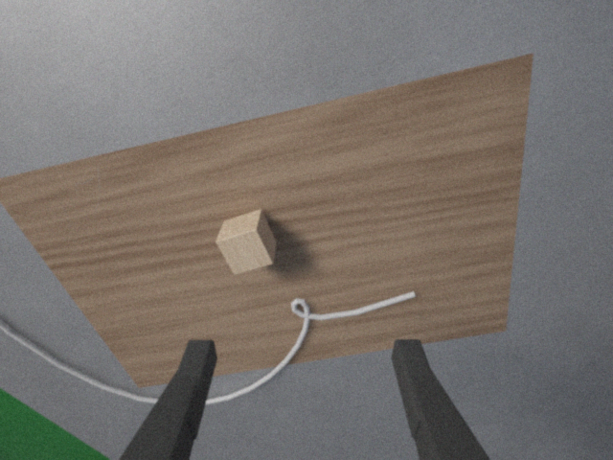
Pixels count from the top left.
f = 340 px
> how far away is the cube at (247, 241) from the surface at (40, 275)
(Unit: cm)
Around 18.6 cm
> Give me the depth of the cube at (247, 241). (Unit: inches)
Around 8.9 in
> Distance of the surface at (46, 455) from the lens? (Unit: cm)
Around 164.5 cm
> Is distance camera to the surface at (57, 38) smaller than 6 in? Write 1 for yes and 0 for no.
0
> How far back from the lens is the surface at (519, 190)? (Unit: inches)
Around 9.5 in
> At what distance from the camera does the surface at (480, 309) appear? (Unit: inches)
Around 11.7 in
